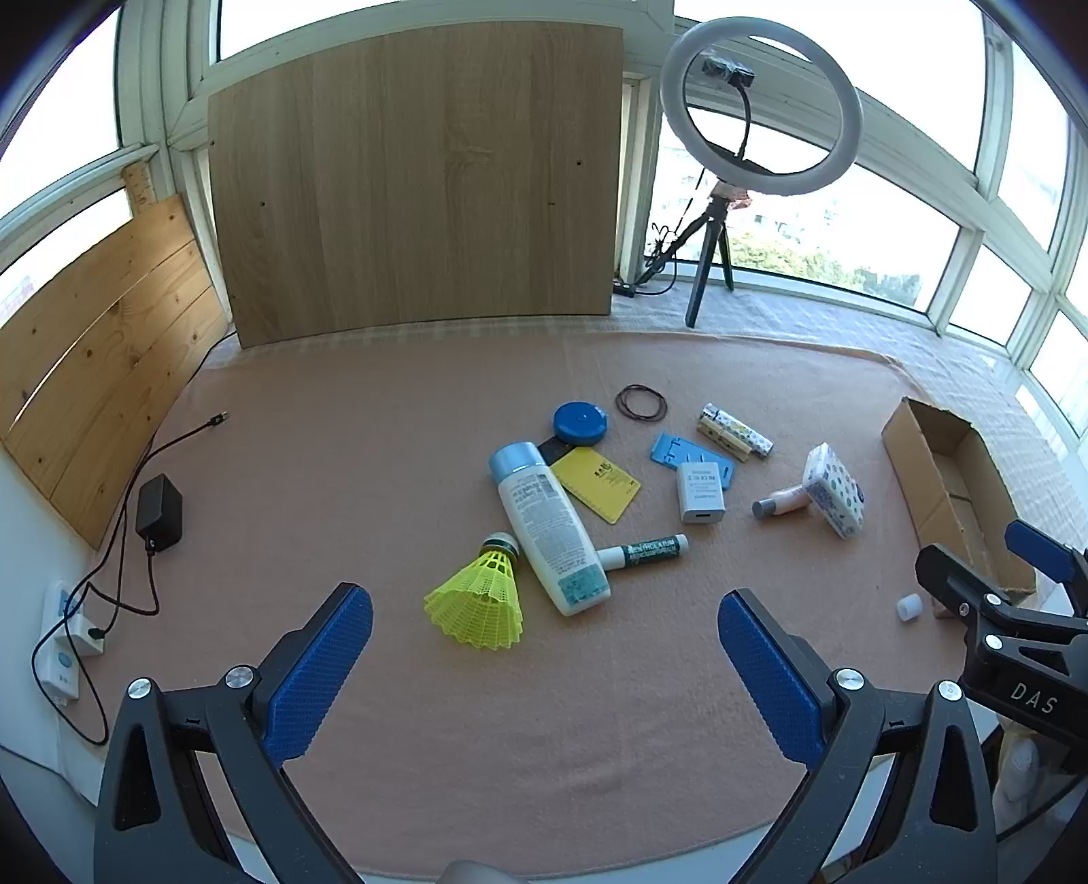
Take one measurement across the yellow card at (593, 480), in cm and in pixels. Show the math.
True size ≈ 7.1 cm
Endpoints: (563, 457), (627, 505)
Size in pixels = √((627 - 563)² + (505 - 457)²) = 80 px
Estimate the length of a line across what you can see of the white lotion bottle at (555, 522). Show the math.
True size ≈ 4.7 cm
Endpoints: (518, 541), (576, 512)
Size in pixels = √((576 - 518)² + (541 - 512)²) = 65 px
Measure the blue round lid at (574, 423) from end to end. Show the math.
True size ≈ 4.9 cm
Endpoints: (553, 423), (606, 423)
Size in pixels = 606 - 553 = 53 px
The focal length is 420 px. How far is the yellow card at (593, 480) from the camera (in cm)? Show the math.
Depth = focal length · true size / size in pixels = 420 · 7.1 / 80 = 37.3 cm
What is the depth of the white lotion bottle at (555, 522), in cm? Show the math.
Depth = focal length · true size / size in pixels = 420 · 4.7 / 65 = 30.4 cm
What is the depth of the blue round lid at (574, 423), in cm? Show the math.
Depth = focal length · true size / size in pixels = 420 · 4.9 / 53 = 38.8 cm
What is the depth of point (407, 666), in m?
0.246
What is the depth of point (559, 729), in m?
0.224
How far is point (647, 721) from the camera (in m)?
0.226
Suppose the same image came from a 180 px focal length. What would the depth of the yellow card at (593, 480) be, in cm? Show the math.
Depth = focal length · true size / size in pixels = 180 · 7.1 / 80 = 16.0 cm
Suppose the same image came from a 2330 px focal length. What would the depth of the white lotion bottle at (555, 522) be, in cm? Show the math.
Depth = focal length · true size / size in pixels = 2330 · 4.7 / 65 = 168.5 cm
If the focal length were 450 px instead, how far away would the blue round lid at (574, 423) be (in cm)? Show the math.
Depth = focal length · true size / size in pixels = 450 · 4.9 / 53 = 41.6 cm
